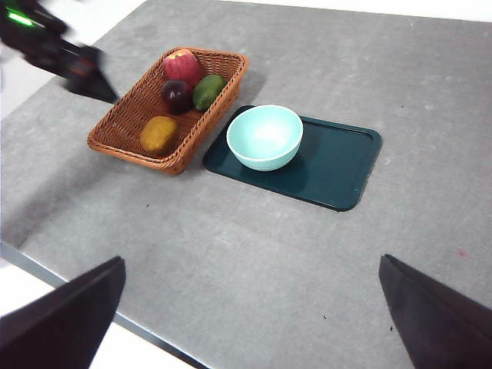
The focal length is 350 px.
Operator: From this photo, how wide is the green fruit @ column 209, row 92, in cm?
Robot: approx. 4.3 cm
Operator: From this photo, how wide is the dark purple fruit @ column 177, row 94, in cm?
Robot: approx. 5.3 cm
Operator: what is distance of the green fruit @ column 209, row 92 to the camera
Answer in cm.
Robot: approx. 62.5 cm
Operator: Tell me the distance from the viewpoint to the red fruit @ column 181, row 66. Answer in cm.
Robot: approx. 66.1 cm
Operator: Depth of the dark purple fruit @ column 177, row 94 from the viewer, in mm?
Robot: approx. 631 mm
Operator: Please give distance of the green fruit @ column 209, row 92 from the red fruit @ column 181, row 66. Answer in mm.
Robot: approx. 90 mm
